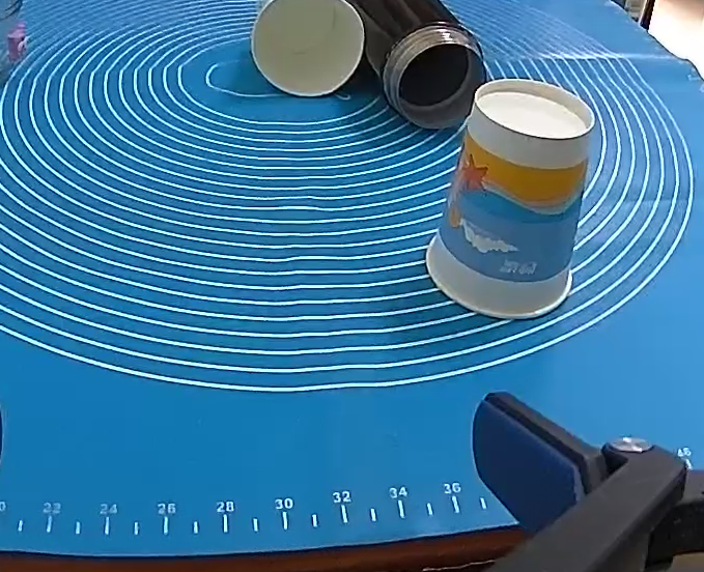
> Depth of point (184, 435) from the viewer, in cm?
26.5 cm
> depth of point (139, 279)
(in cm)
32.7 cm
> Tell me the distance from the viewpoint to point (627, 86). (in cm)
52.1 cm
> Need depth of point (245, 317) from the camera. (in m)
0.314 m
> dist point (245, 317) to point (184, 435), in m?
0.066 m
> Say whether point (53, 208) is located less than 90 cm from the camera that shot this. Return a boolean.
true
